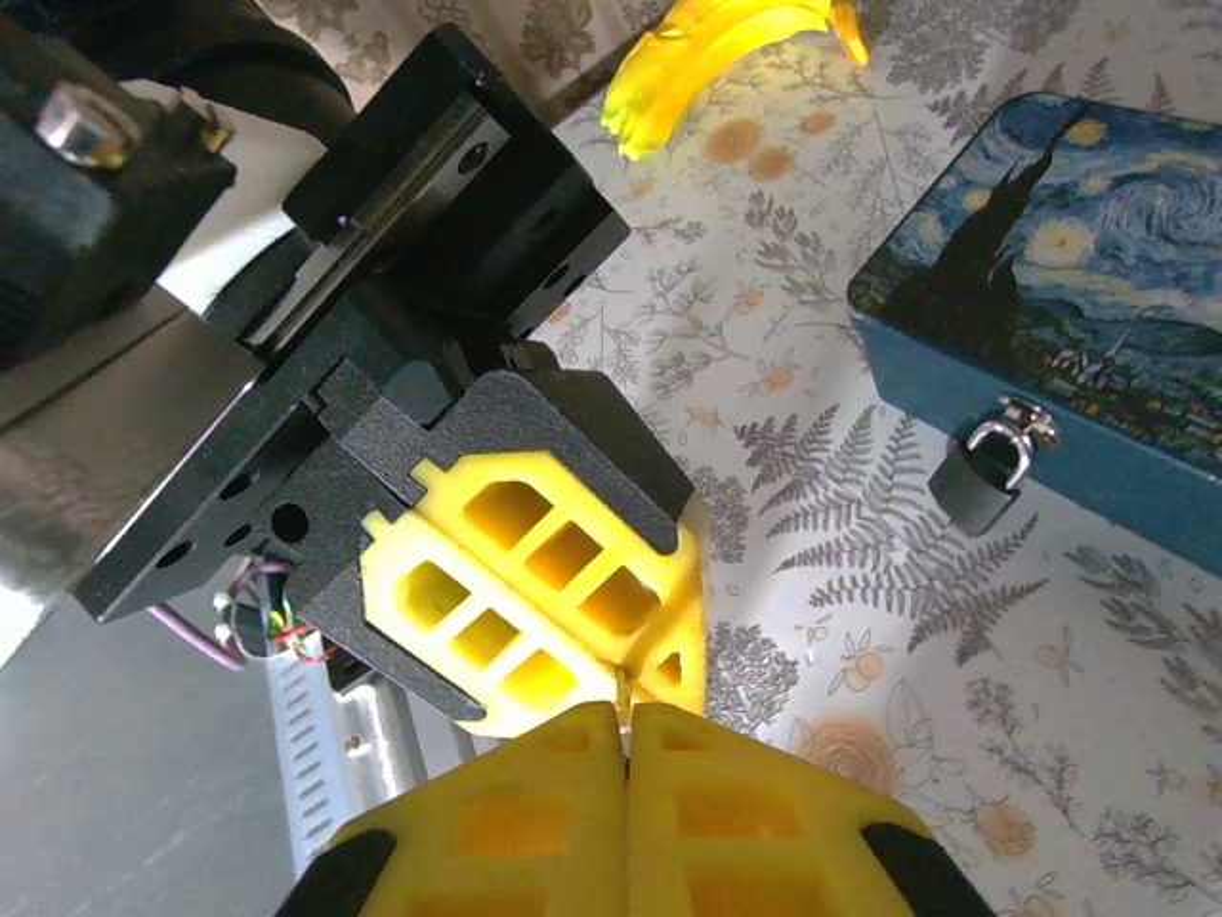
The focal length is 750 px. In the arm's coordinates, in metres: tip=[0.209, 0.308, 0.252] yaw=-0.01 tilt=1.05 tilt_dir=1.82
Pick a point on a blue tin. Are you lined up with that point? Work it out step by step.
Blue tin: at (1070, 249)
Going straight down, the gripper lands at: (879, 853)
Error right in the picture ≈ 0.116 m
Error up in the picture ≈ 0.190 m
Picture right, in the arm's axes = (cos(yaw), sin(yaw)) = (cos(-0.01), sin(-0.01)) = (1.000, -0.010)
Picture up, in the arm's axes = (-sin(yaw), cos(yaw)) = (0.010, 1.000)
Move = error right * picture right + error up * picture up = 0.116 * (1.000, -0.010) + 0.190 * (0.010, 1.000) = (0.118, 0.189) m
New position = tip + move = (0.209, 0.308) + (0.118, 0.189) = (0.327, 0.497) m
Distance to move = sqrt(0.118^2 + 0.189^2) = 0.223 m
Lined up (within 0.02 m)? 0.223 >= 0.02, so no
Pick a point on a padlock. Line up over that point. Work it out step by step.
Padlock: at (984, 469)
Going straight down, the gripper lands at: (879, 853)
Error right in the picture ≈ 0.070 m
Error up in the picture ≈ 0.133 m
Picture right, in the arm's axes = (cos(yaw), sin(yaw)) = (cos(-0.01), sin(-0.01)) = (1.000, -0.010)
Picture up, in the arm's axes = (-sin(yaw), cos(yaw)) = (0.010, 1.000)
Move = error right * picture right + error up * picture up = 0.070 * (1.000, -0.010) + 0.133 * (0.010, 1.000) = (0.071, 0.132) m
New position = tip + move = (0.209, 0.308) + (0.071, 0.132) = (0.280, 0.440) m
Distance to move = sqrt(0.071^2 + 0.132^2) = 0.150 m
Already lined up (within 0.02 m)? 0.150 >= 0.02, so no
